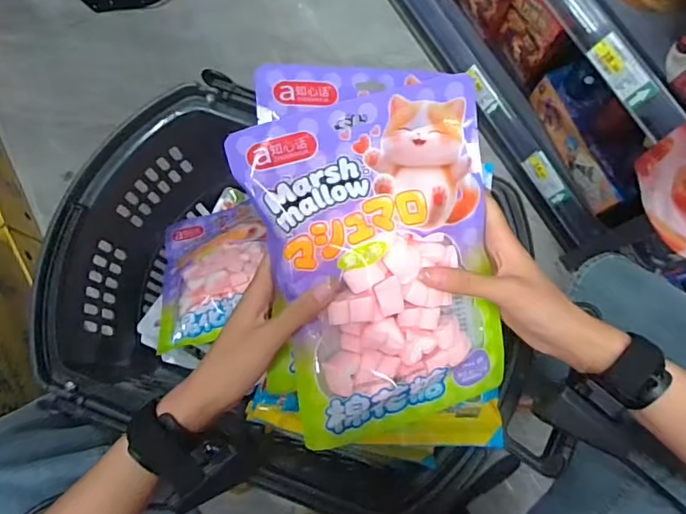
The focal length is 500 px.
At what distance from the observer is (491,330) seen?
402 mm

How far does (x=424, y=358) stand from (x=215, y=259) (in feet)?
1.231

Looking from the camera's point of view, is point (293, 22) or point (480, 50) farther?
point (293, 22)

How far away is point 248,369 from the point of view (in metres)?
0.344

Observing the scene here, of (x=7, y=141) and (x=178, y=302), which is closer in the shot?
(x=178, y=302)

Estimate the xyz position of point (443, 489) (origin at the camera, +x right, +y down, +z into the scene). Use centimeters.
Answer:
(9.7, 22.6, 48.1)

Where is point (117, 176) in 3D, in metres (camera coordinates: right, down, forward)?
(-0.259, -0.093, 0.569)

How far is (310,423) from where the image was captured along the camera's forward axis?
367mm

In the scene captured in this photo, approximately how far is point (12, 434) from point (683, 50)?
0.799 metres

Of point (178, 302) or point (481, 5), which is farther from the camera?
point (481, 5)

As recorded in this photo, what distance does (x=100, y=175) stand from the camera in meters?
0.549

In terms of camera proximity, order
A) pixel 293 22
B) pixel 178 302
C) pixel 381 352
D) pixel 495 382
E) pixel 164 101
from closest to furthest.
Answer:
pixel 381 352
pixel 495 382
pixel 164 101
pixel 178 302
pixel 293 22

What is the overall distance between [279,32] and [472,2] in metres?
0.467

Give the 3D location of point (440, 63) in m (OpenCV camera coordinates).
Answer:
(0.197, -0.389, 1.000)

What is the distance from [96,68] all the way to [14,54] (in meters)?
0.187

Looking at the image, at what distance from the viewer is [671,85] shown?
0.583 m

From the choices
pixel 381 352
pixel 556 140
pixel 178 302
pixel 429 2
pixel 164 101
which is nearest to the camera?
pixel 381 352

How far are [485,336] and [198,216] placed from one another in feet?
1.661

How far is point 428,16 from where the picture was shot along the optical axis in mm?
981

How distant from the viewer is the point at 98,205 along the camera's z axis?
0.564m

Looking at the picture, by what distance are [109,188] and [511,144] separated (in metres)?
0.675

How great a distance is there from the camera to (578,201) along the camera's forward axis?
0.845 m

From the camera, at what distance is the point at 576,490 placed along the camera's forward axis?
0.484 m
